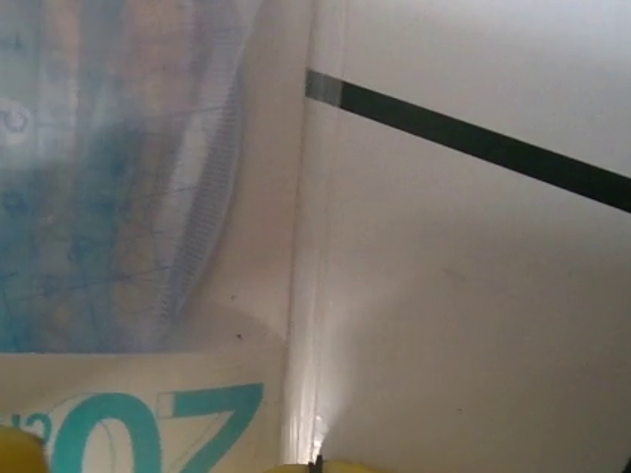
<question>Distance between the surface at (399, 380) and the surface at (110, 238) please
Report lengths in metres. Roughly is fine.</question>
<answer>0.06 metres</answer>
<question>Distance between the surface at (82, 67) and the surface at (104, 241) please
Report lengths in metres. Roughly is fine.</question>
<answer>0.03 metres</answer>
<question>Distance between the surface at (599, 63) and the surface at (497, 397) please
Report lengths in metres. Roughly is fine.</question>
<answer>0.05 metres</answer>
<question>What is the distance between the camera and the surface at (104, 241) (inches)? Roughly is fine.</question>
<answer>4 inches</answer>
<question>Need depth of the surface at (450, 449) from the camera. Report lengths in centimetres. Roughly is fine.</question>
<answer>8 centimetres</answer>
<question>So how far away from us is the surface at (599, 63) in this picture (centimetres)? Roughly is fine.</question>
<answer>8 centimetres</answer>
